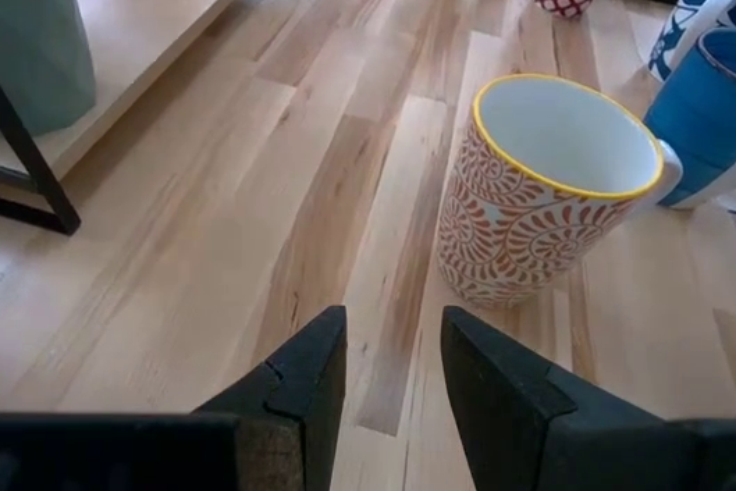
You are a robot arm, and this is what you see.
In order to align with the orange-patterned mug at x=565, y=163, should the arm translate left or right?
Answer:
Easy: right.
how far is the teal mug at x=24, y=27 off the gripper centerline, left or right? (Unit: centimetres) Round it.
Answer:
Close to 16 cm to the left.
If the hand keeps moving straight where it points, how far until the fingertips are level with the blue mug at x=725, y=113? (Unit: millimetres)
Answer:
Still 184 mm.
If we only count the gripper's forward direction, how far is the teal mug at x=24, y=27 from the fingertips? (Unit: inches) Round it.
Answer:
It's 5 in.
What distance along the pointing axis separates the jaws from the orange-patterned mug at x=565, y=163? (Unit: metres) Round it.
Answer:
It's 0.15 m.
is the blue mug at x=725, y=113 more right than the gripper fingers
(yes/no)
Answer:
Yes.
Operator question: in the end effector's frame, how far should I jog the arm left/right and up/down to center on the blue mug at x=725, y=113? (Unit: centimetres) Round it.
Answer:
Shift 21 cm to the right and 4 cm up.
